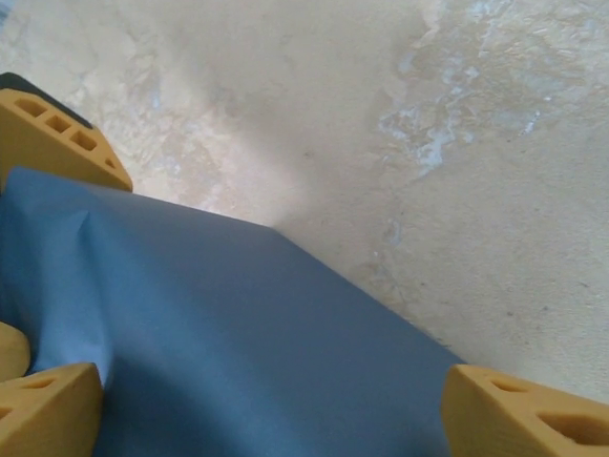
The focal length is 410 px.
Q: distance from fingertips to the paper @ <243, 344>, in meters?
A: approx. 0.012 meters
